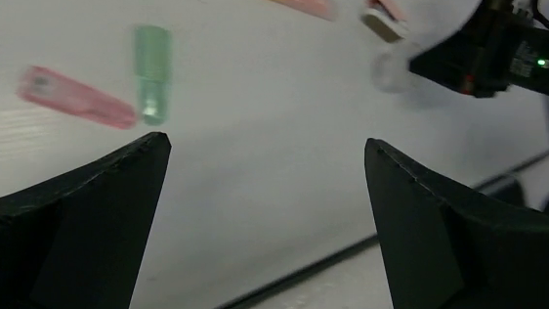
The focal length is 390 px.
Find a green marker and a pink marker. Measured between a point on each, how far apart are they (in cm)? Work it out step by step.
Green marker: at (152, 40), depth ≈ 32.7 cm
Pink marker: at (46, 88), depth ≈ 28.2 cm
Offset in the image plane ≈ 7.8 cm
Depth offset = 32.7 − 28.2 = 4.5 cm
Total distance = √(offset in the image plane² + depth offset²) = √(7.8² + 4.5²) = 9.0 cm
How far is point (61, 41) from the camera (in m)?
0.302
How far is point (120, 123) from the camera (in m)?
0.313
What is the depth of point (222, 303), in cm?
34.6
